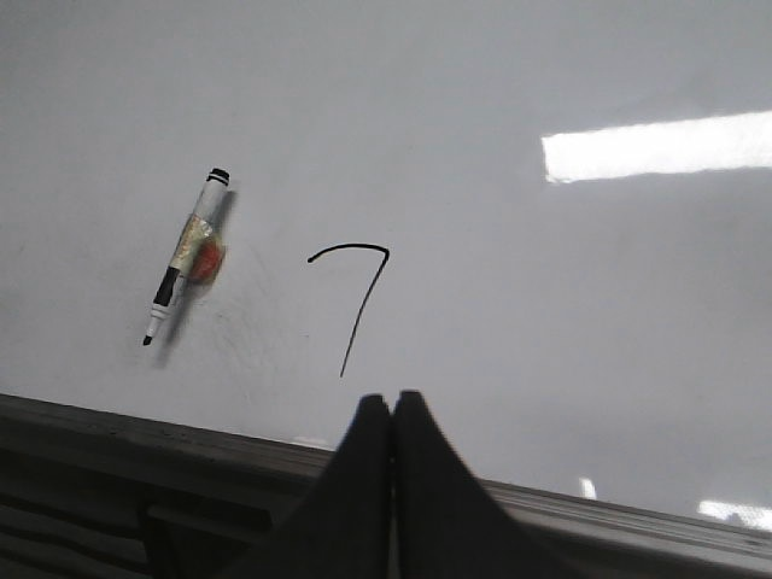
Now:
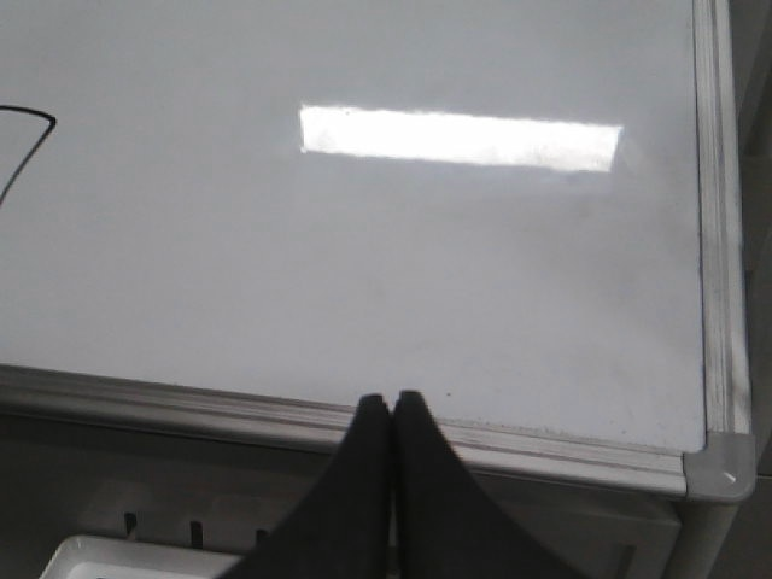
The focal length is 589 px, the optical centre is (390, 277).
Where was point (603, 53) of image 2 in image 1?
out of view
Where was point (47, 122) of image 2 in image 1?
[383, 254]
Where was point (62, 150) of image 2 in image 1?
[393, 278]
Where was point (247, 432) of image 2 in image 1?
[581, 536]
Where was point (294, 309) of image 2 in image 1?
[611, 414]
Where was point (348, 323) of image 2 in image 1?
[669, 429]
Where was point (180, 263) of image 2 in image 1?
[498, 371]
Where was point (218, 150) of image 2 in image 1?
[520, 265]
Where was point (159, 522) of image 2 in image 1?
out of view
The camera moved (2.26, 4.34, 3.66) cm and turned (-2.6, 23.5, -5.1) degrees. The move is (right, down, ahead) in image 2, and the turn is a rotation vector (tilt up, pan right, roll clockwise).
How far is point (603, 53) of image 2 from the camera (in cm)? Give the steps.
Match in image 1: out of view, so can't triangulate
Estimated depth ≈ 33.2 cm
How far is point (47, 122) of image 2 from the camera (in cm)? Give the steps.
Match in image 1: (383, 254)
Lens distortion: small
Without the rotation = (383, 254) rotated by (2.6, -23.5, 5.1) degrees = (129, 211)
Parallax in y = 211 - 122 = 89 px
Pixels from centre = 211 - 277 = -66 px
Depth = (focal length · move down - pixels from centre · move ahead) / parallax = (589 · 4.34 - (-66) · 3.66) / 89 = (2556.26 - (-241.56)) / 89 = 2797.82 / 89 = 31.4 cm
